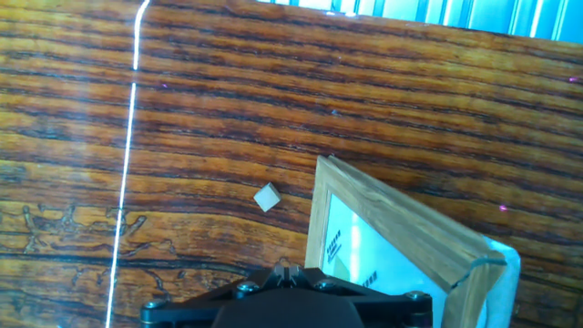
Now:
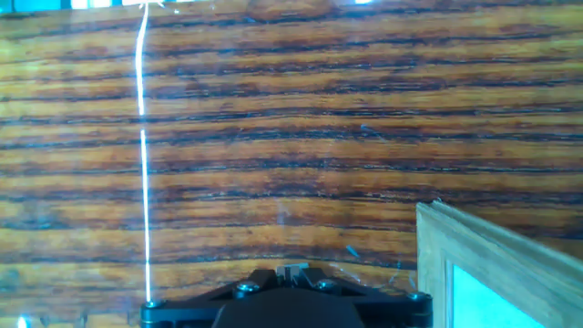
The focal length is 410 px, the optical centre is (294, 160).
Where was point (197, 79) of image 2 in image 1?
[182, 47]
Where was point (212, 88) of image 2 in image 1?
[192, 55]
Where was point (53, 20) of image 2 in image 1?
out of view
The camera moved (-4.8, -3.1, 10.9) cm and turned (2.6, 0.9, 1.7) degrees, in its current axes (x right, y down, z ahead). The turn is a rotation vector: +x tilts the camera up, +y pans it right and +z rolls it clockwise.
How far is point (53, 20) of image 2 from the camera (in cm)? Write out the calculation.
Match in image 1: out of view, so can't triangulate
Estimated depth ≈ 29.7 cm
